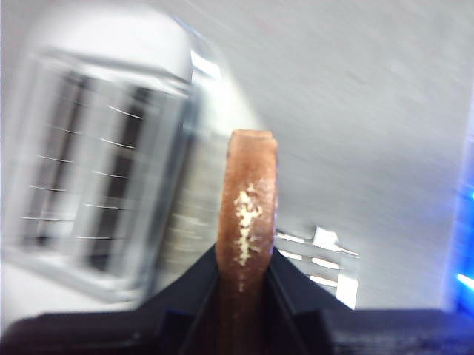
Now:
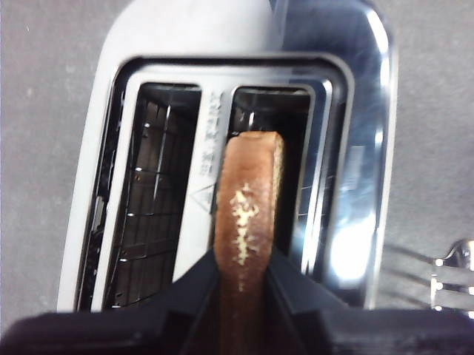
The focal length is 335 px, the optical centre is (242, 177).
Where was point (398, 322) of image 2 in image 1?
on the gripper
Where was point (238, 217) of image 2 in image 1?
moved
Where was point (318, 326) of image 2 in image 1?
on the gripper
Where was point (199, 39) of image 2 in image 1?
[112, 44]
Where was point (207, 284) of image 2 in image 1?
on the gripper
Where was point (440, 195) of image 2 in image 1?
[301, 186]
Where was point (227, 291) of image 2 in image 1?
on the gripper
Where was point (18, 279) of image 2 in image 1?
out of view
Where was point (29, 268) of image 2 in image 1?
out of view
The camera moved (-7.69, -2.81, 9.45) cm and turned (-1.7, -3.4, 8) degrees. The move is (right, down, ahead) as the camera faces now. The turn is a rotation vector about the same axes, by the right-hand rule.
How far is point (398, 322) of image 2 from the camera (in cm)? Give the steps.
In image 1: it moves with the camera, so can't triangulate
Depth ≈ 5.5 cm
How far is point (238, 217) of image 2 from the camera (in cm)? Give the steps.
In image 1: it moved, so can't triangulate
Depth ≈ 9.4 cm
